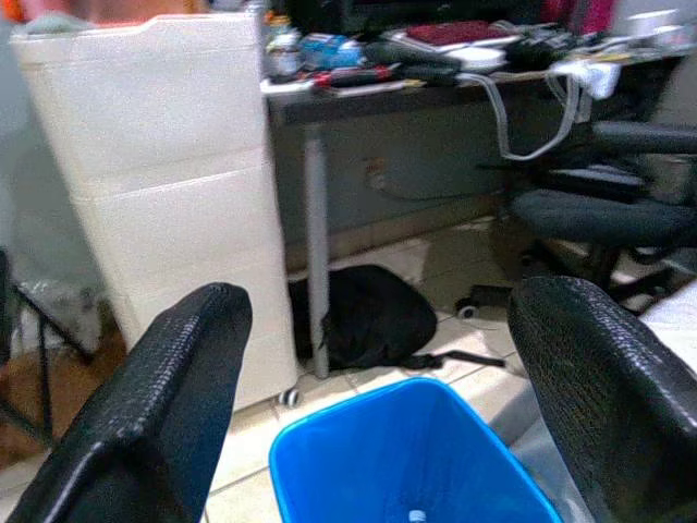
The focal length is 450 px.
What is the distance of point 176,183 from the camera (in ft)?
2.230

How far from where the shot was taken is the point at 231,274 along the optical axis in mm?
795

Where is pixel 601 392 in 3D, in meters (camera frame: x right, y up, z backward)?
(0.039, -0.020, -0.069)

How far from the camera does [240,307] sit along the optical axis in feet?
0.312

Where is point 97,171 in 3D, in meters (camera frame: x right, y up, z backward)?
(-0.360, 0.128, -0.623)

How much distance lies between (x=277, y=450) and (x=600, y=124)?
29.06 inches

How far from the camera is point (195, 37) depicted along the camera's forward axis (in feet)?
1.983

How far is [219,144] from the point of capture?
26.89 inches

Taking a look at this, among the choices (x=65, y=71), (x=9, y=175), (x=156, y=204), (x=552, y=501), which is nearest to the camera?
(x=552, y=501)

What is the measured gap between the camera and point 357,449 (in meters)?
0.651

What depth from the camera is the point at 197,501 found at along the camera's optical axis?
2.78 inches

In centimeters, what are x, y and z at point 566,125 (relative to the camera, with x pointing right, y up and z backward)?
(41.8, 26.4, -85.1)

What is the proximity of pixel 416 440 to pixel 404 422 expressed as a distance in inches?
1.73

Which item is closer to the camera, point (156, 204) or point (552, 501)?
point (552, 501)

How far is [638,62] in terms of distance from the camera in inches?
37.36

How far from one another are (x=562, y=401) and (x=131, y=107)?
26.47 inches

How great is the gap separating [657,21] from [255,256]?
109.5 centimetres

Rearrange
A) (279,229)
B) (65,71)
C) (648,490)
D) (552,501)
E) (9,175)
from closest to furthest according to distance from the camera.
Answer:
(648,490) < (552,501) < (65,71) < (279,229) < (9,175)

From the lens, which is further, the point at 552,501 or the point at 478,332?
the point at 478,332

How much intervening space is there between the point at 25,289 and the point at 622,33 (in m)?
1.611

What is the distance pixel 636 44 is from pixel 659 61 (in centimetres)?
11.9

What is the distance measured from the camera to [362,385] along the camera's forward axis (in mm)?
1064

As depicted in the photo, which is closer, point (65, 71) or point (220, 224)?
point (65, 71)
